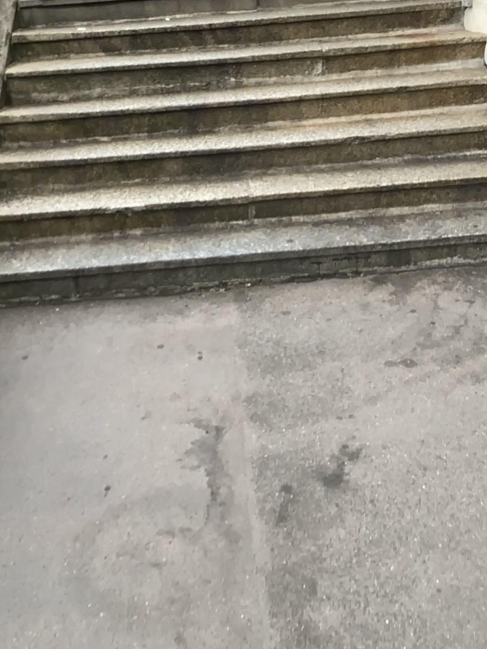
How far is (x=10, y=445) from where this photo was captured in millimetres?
2615

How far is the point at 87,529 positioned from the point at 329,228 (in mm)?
2020

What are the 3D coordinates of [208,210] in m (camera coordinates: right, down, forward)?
(-0.18, -0.57, 3.92)

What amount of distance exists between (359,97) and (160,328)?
190 centimetres

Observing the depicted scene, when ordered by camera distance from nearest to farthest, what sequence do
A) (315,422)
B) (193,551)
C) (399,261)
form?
(193,551) → (315,422) → (399,261)

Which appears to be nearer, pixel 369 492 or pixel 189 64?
pixel 369 492

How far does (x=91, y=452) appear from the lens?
2.55 m

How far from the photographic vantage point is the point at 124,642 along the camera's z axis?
73.7 inches

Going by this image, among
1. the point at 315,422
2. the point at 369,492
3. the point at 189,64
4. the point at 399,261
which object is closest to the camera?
the point at 369,492

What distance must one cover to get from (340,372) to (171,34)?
2.83m

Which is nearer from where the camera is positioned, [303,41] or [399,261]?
[399,261]

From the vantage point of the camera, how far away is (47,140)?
4.17 meters

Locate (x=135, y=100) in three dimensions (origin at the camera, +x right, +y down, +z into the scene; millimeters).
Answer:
(-616, -1273, 4393)

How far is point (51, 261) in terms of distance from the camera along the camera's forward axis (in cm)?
373

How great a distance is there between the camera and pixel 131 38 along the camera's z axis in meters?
4.78

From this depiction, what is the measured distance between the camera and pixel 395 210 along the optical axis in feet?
12.4

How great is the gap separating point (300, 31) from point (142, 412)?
9.71 ft

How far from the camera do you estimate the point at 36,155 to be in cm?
406

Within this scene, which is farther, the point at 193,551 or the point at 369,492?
the point at 369,492

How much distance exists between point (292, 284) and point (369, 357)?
0.77 metres

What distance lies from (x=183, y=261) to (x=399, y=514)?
1.93 m

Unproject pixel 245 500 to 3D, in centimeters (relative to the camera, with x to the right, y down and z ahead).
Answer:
(1, 50, 229)

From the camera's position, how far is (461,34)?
14.8ft
